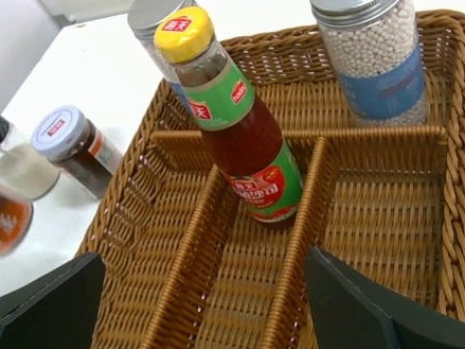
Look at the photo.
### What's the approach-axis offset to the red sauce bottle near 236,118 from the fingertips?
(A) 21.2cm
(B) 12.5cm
(B) 12.5cm

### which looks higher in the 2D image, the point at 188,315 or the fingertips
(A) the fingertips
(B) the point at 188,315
(A) the fingertips

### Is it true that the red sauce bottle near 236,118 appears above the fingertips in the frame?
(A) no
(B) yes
(B) yes

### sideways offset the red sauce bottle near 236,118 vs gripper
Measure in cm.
Right by 1.8cm.

